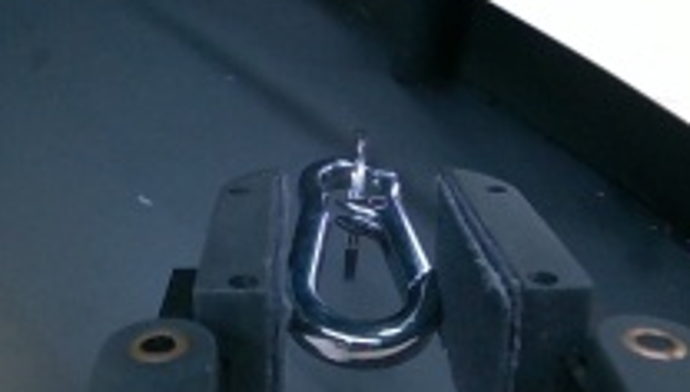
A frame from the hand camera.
> What's the as-the-crow-flies distance from the spot at (509, 101) to the spot at (542, 174)?
A) 11 mm
B) 24 mm
B
> Tell me how far into the scene the spot at (509, 101) sits, measured from the camera.
A) 206 mm
B) 306 mm
C) 139 mm
A
> Which has the lower depth value, the spot at (263, 250) or the spot at (376, 200)?
A) the spot at (376, 200)
B) the spot at (263, 250)
B
> distance from camera to the spot at (237, 217)?
A) 91 mm
B) 37 mm
C) 23 mm
D) 58 mm
A
> How far is it from the spot at (270, 191) over to the spot at (376, 200)?
A) 55 mm
B) 90 mm
C) 148 mm
D) 33 mm
D
